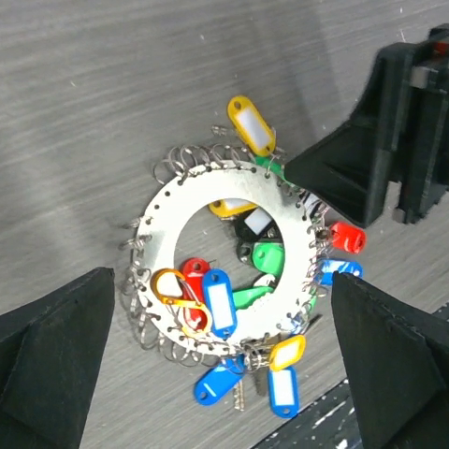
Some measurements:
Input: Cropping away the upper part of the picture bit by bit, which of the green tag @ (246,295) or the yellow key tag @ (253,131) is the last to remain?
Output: The green tag
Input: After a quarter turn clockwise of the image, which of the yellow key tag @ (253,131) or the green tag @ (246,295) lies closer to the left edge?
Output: The green tag
